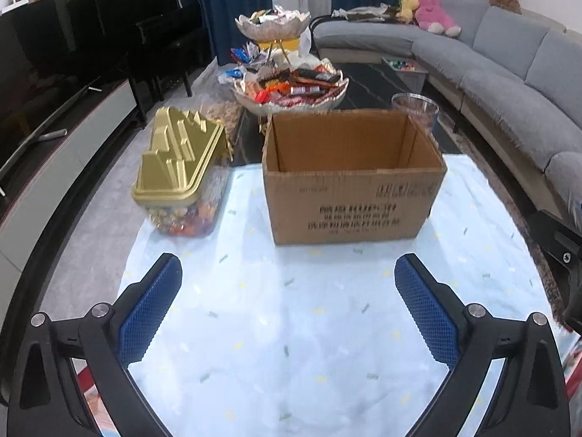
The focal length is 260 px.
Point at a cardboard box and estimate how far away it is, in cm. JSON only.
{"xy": [352, 175], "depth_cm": 28.7}
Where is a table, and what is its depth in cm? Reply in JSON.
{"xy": [291, 339], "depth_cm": 28.6}
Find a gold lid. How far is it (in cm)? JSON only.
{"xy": [178, 158], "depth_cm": 37.1}
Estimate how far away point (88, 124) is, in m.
1.04
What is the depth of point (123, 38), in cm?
122.7
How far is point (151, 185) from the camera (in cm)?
35.5
